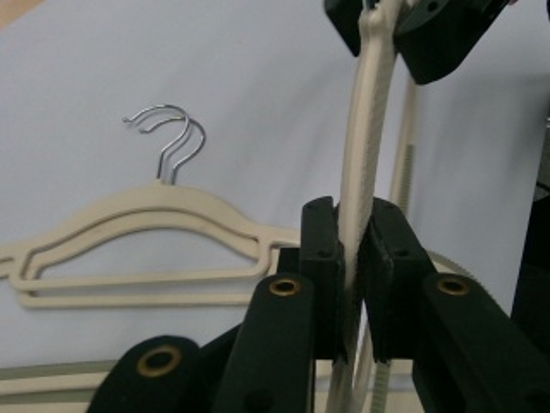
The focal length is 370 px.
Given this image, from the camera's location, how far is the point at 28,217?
0.879 feet

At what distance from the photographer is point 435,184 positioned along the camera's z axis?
0.252 m

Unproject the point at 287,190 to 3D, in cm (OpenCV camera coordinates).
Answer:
(0.9, -1.1, 26.2)

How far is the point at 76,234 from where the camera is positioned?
253 millimetres

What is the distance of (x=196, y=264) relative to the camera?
238mm

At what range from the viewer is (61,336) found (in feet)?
0.728

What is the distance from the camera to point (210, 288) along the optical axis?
0.229 meters

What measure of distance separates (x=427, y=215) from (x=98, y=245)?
0.707 feet

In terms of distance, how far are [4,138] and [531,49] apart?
17.80 inches

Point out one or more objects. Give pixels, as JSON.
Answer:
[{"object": "raised hanger", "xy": [365, 129]}]

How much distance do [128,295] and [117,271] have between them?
19 millimetres

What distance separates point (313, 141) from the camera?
0.283 meters

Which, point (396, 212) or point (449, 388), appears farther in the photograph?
point (396, 212)

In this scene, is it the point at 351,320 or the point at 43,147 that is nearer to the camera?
the point at 351,320

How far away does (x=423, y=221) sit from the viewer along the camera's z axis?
0.781 ft

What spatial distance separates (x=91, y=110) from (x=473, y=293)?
328 millimetres

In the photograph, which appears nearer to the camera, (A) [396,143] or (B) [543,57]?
(A) [396,143]

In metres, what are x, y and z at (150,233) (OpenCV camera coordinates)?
(-0.081, 0.017, 0.253)
